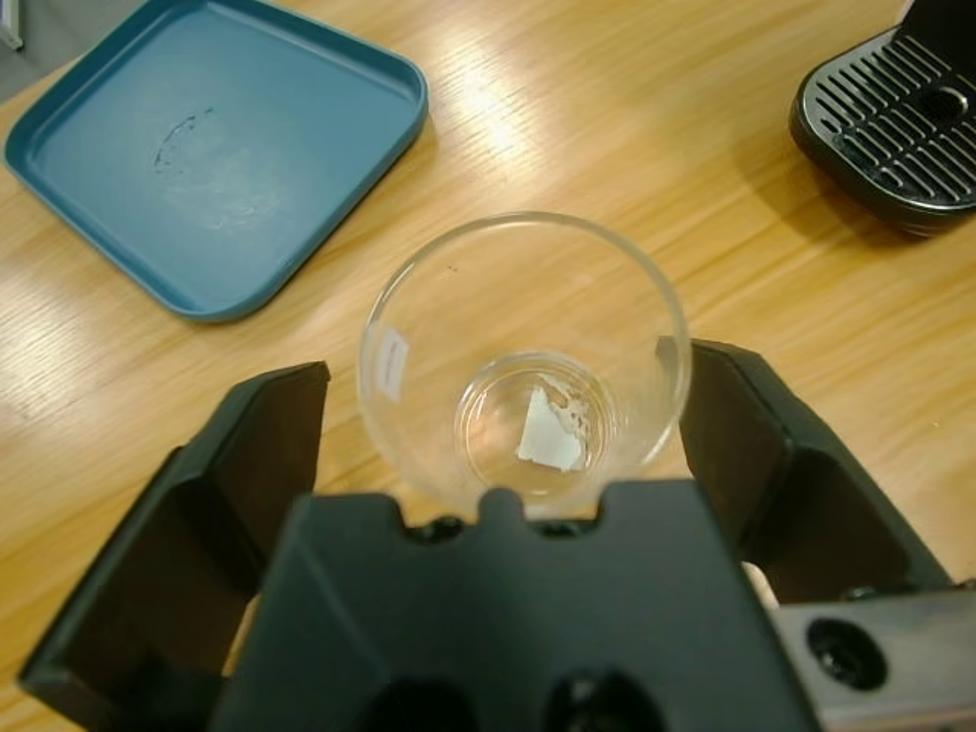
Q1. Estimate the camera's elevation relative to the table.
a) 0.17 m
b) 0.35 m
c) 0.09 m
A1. a) 0.17 m

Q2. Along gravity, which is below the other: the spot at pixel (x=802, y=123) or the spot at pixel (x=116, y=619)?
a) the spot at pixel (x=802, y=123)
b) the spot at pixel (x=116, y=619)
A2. a) the spot at pixel (x=802, y=123)

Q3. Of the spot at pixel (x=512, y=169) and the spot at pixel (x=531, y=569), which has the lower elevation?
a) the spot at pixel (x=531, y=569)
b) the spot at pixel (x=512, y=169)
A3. b) the spot at pixel (x=512, y=169)

